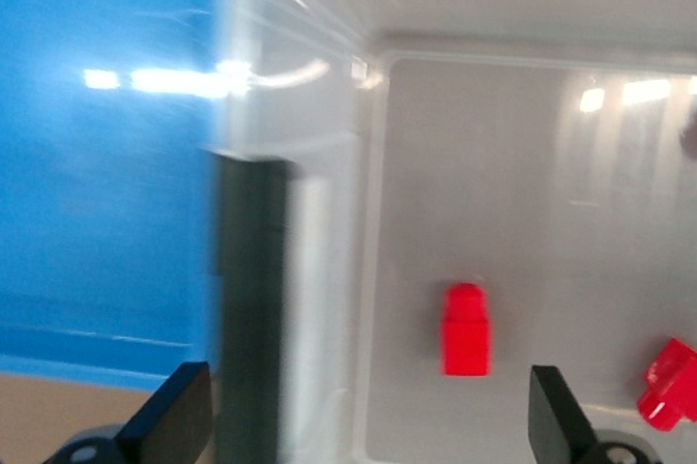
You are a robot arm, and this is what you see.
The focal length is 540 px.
Teleop check — nudging the hand 0.09 m forward, would it still be short of the red block at pixel 683,380?
Options: No | Yes
Answer:
Yes
Is the red block at pixel 683,380 positioned to the left or right of the gripper in this frame?
Options: left | right
Answer:
right
Tell me how much farther the gripper must advance to line up with the lid at pixel 87,91.
Options: 0.11 m | 0.16 m | 0.36 m | 0.24 m
Answer:
0.24 m
lateral delta fingertips to the lid at pixel 87,91
Options: left: 0.22 m | right: 0.22 m
Answer:
left: 0.22 m
